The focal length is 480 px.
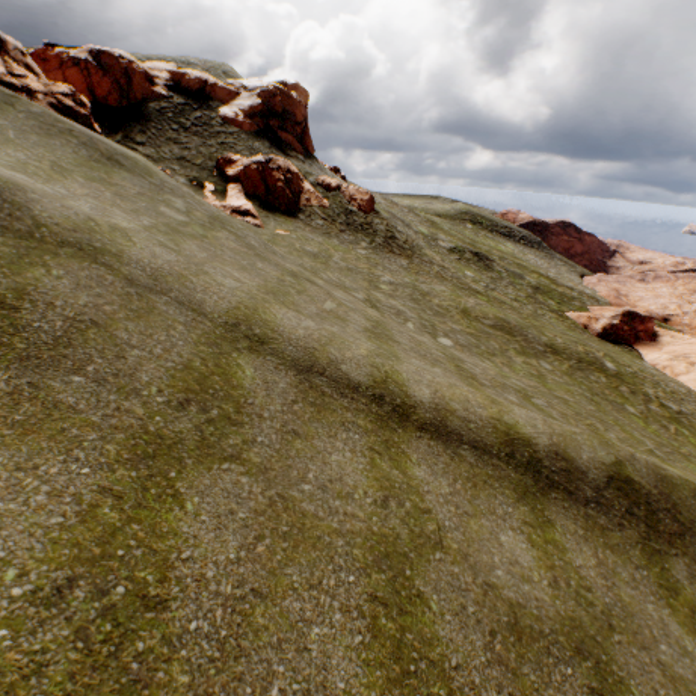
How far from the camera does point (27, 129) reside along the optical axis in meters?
14.6

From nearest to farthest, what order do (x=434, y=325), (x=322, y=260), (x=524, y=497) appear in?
1. (x=524, y=497)
2. (x=434, y=325)
3. (x=322, y=260)

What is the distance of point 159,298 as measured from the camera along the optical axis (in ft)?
28.9

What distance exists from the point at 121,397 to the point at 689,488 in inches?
558

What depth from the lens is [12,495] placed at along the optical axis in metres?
4.62

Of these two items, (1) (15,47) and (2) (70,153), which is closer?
(2) (70,153)

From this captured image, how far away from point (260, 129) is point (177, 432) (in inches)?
1535

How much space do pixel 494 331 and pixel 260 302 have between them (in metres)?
21.4

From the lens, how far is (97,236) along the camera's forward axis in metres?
9.54

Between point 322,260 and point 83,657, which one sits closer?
point 83,657

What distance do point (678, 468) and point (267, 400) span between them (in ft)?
61.5

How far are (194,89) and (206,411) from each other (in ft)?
133

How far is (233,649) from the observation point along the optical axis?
4427mm

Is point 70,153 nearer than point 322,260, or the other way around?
point 70,153

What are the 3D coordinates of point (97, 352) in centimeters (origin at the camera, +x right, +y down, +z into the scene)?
(-348, 7, 676)

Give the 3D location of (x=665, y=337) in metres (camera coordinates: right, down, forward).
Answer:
(33.65, -1.10, 50.81)

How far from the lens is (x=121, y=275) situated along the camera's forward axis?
8.73m

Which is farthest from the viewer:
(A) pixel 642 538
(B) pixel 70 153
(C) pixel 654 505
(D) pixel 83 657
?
(B) pixel 70 153

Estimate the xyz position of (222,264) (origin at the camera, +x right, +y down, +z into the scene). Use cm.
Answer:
(-335, -221, 1303)

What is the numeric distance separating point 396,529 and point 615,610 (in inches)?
173

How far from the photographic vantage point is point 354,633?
5.17 m

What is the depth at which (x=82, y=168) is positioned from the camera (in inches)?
563

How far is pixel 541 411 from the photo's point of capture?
16.9m
